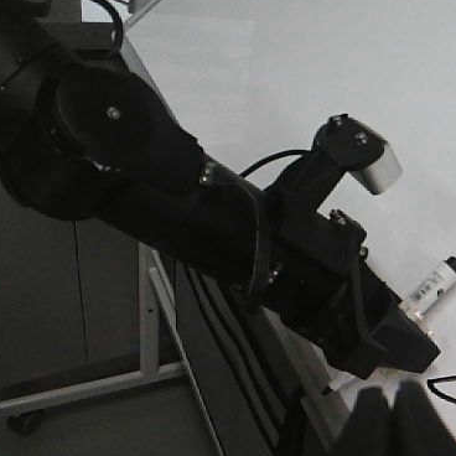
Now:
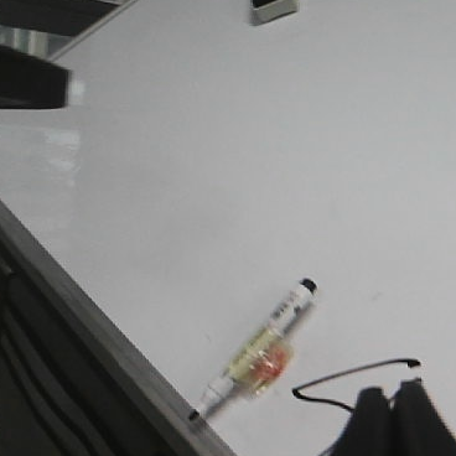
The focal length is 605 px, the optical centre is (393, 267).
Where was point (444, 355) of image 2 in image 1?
out of view
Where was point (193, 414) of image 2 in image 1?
[327, 390]
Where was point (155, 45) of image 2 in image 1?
out of view
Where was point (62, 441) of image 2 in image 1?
[223, 345]
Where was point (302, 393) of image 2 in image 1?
[437, 387]
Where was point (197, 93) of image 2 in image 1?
[362, 5]
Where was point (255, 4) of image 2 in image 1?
out of view
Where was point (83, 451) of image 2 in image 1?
[239, 360]
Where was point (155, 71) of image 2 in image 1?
out of view
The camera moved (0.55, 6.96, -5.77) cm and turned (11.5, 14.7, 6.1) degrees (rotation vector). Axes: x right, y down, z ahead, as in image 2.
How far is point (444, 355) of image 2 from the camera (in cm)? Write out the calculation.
Same point in image 1: out of view, so can't triangulate
Depth by eye ≈ 41.8 cm
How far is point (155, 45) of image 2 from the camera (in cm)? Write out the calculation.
Same point in image 1: out of view, so can't triangulate
Depth by eye ≈ 79.0 cm
